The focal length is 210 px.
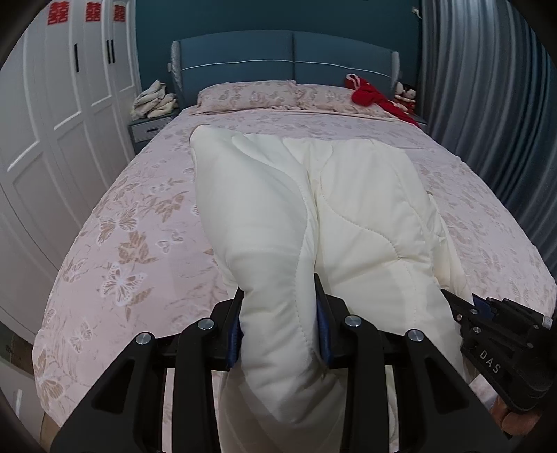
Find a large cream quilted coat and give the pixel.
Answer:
(348, 195)

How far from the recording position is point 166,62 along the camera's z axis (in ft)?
4.057

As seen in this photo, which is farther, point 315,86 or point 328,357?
point 315,86

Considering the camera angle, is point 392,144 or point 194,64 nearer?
point 392,144

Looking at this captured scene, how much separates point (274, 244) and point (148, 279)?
14.50 inches

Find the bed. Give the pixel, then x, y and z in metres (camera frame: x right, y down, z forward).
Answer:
[132, 216], at (-0.388, -0.026, 0.477)

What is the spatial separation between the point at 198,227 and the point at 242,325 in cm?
41.7

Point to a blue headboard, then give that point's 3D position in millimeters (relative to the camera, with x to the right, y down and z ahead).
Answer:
(285, 56), at (59, -1307, 1268)

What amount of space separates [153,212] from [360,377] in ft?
1.872

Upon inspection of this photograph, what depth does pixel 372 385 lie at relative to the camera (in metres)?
0.044

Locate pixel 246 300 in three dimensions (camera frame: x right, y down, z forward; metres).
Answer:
(-0.014, 0.033, 0.089)

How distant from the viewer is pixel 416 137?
1030 mm

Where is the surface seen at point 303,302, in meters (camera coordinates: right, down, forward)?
(0.011, 0.033, 0.089)

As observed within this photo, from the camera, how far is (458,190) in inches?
24.52

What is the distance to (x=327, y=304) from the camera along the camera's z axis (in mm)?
88

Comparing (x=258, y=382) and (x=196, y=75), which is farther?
(x=196, y=75)

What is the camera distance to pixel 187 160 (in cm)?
70.0

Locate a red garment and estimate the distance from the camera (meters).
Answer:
[373,94], 1.196 meters

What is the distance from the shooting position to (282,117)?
1.070 meters

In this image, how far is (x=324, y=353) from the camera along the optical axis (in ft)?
0.223

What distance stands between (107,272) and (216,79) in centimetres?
153.5
